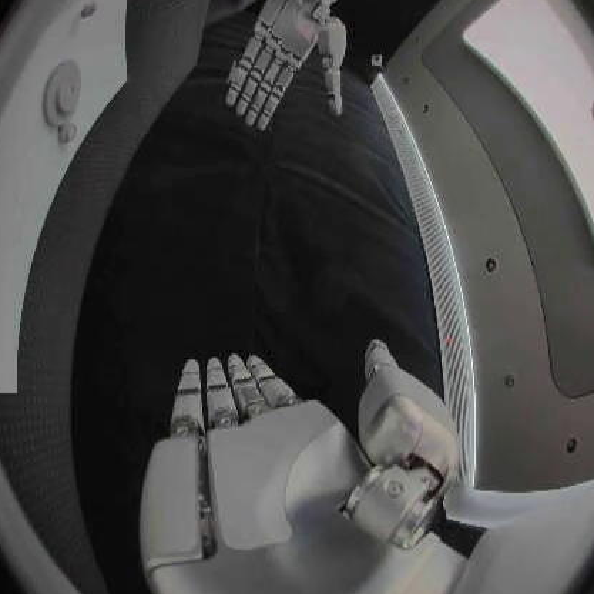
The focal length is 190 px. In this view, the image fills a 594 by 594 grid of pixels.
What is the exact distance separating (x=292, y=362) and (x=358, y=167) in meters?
1.06

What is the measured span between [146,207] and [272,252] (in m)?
0.54

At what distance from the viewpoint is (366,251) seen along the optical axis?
93.8 centimetres

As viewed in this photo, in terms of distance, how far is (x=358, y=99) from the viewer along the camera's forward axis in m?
1.47

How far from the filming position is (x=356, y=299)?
0.84 meters

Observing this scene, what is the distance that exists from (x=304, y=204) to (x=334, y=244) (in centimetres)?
21.0

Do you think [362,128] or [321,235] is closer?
[321,235]

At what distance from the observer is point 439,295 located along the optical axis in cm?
105.5

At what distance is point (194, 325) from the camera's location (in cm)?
59.4

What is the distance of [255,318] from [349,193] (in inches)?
30.42

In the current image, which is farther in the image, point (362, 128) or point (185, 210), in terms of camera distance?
point (362, 128)

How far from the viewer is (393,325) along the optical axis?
2.924ft

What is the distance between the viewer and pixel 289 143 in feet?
3.06

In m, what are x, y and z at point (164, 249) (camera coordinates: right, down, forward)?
(-0.485, -0.135, 0.594)

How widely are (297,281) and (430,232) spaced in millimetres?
1100

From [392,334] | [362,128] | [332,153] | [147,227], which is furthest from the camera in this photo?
[362,128]

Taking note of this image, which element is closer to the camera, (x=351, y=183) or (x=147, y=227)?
(x=147, y=227)

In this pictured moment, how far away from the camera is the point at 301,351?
71.1 centimetres

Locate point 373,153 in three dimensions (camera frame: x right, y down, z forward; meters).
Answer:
(0.590, -0.893, 1.242)

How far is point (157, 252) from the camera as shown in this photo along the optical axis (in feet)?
1.88

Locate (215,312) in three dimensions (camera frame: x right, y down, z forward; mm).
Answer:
(-283, 44, 631)

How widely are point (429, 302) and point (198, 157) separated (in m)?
1.46

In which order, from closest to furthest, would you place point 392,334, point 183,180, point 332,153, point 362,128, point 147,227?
point 147,227 < point 183,180 < point 392,334 < point 332,153 < point 362,128
